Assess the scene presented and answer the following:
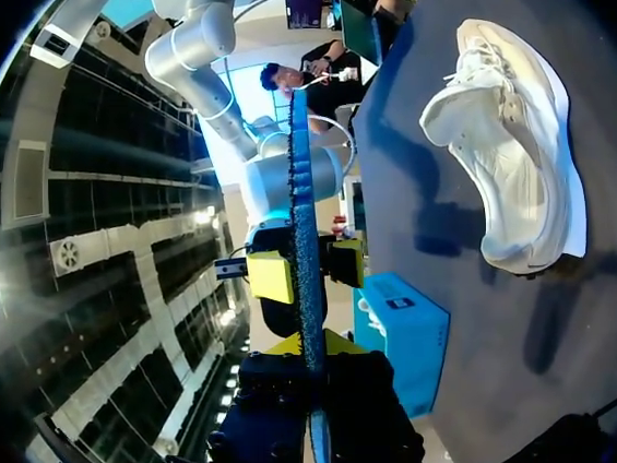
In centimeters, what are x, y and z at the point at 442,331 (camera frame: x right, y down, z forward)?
(26.7, 19.8, 37.3)

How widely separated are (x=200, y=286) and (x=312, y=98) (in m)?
5.735

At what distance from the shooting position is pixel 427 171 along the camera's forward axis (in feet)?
1.396

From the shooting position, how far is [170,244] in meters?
4.813

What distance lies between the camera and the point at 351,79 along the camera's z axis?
3.832 feet

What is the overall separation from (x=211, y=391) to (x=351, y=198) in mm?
6148

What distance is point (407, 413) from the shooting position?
385 mm

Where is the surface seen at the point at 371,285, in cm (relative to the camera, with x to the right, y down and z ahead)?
(18.1, 15.5, 63.4)

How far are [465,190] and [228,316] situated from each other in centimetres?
750.0

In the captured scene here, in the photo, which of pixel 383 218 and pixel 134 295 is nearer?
pixel 383 218

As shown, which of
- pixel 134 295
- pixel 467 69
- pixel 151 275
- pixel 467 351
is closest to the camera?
pixel 467 69

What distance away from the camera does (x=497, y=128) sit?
6.48 inches

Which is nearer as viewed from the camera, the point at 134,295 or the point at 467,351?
the point at 467,351

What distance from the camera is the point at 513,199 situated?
0.512ft

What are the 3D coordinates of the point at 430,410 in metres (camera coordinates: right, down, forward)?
(0.305, 0.449, 0.389)

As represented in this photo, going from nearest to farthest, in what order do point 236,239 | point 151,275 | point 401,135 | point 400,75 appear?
point 400,75, point 401,135, point 236,239, point 151,275

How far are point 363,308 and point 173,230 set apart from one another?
5.483m

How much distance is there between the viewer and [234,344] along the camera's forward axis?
618.5 centimetres

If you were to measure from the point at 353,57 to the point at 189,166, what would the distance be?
5.741 m

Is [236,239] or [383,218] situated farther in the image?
[236,239]

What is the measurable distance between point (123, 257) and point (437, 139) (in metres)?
4.959

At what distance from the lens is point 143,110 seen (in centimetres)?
380.3

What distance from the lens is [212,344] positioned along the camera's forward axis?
559.3 centimetres
